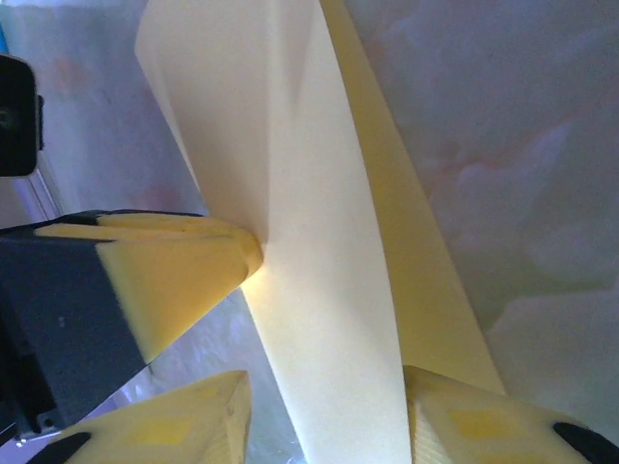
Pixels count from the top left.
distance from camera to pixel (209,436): 6.3 centimeters.
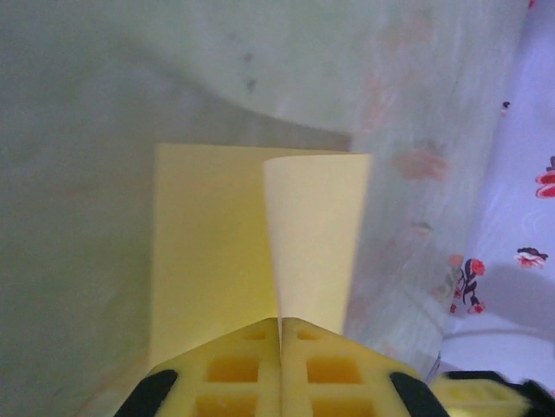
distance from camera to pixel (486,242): 62.0 centimeters.
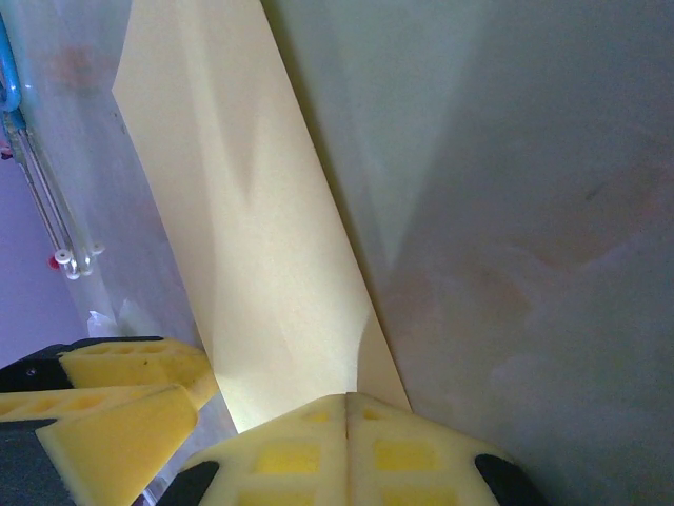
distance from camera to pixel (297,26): 7.1 centimeters.
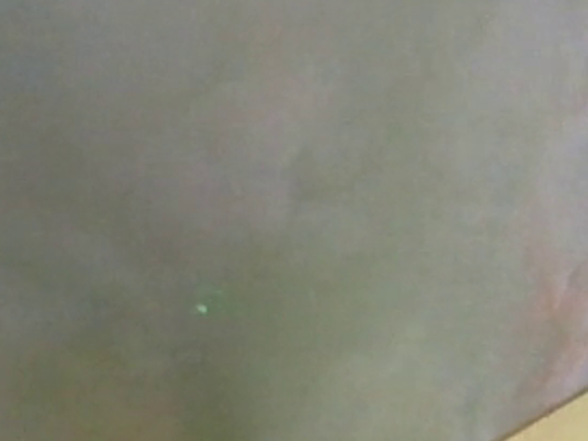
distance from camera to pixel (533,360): 12.7 centimeters.
